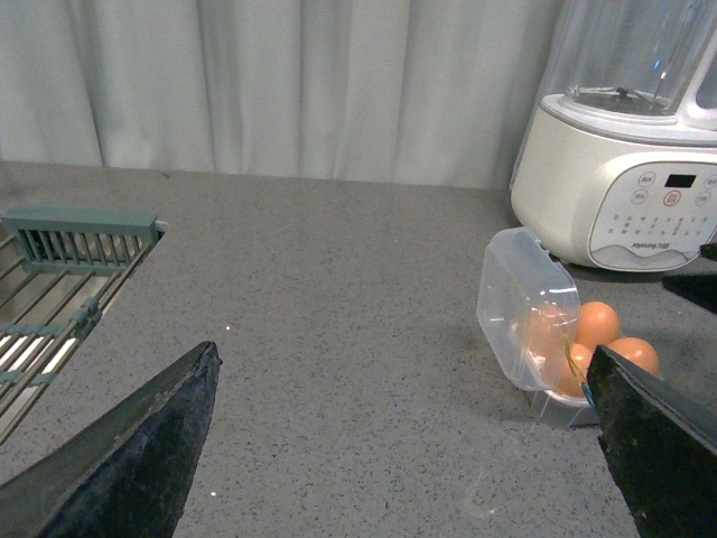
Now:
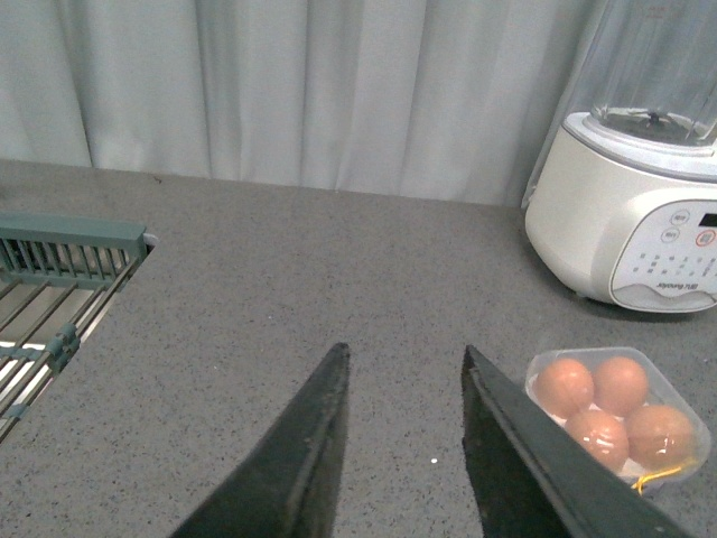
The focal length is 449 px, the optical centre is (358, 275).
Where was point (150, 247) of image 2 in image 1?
[161, 233]
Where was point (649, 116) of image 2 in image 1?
[618, 92]
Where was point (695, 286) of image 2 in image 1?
[667, 245]
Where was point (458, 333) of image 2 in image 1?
[450, 295]
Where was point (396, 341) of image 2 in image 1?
[392, 303]
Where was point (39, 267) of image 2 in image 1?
[59, 257]
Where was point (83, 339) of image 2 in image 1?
[106, 309]
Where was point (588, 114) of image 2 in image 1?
[563, 95]
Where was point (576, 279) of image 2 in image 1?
[558, 246]
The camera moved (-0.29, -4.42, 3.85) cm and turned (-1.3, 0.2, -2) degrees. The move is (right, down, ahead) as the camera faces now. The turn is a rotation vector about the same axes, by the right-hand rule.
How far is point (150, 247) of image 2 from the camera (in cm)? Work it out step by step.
Match in image 1: (161, 233)
Lens distortion: small
Corrected for the turn = (161, 233) rotated by (1.3, -0.2, 2) degrees = (160, 216)
Disparity in y = 216 - 247 = -31 px
Pixels from centre = 216 - 275 = -59 px
Depth = (focal length * move down - pixels from centre * move ahead) / disparity = (449 * (-4.42) - (-59) * 3.85) / (-31) = (-1984.58 - (-227.15)) / (-31) = -1757.43 / (-31) = 56.7 cm
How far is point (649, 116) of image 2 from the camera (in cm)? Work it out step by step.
Match in image 1: (618, 92)
Lens distortion: small
Corrected for the turn = (618, 92) rotated by (1.3, -0.2, 2) degrees = (625, 90)
Disparity in y = 90 - 116 = -26 px
Pixels from centre = 90 - 275 = -185 px
Depth = (focal length * move down - pixels from centre * move ahead) / disparity = (449 * (-4.42) - (-185) * 3.85) / (-26) = (-1984.58 - (-712.25)) / (-26) = -1272.33 / (-26) = 48.9 cm
